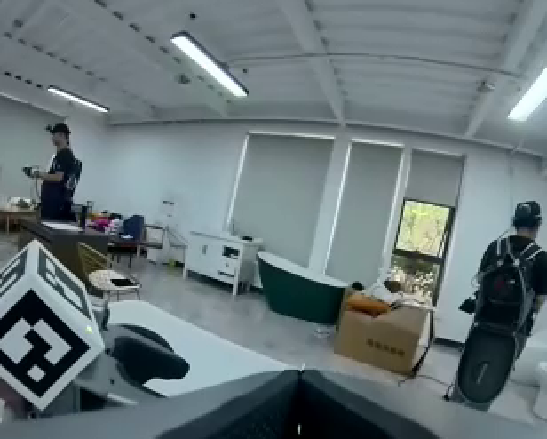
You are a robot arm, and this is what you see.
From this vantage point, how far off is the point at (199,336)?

approximately 3.5 feet

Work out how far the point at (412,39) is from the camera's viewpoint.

approximately 6.2 feet

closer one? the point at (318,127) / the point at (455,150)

the point at (455,150)

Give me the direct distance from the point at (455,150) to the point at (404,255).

approximately 5.2 feet

